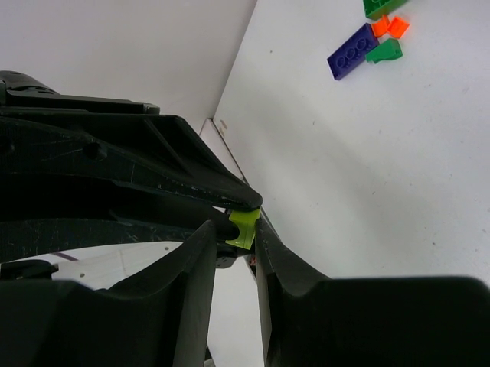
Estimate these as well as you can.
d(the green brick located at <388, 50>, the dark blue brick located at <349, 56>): 5cm
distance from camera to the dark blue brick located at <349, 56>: 36cm
